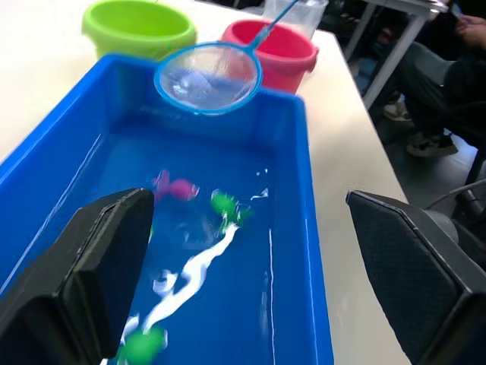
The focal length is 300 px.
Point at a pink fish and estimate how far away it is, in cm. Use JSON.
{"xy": [181, 189], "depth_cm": 22.7}
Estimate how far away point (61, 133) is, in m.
0.19
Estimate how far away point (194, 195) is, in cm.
23.1
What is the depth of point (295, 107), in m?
0.25
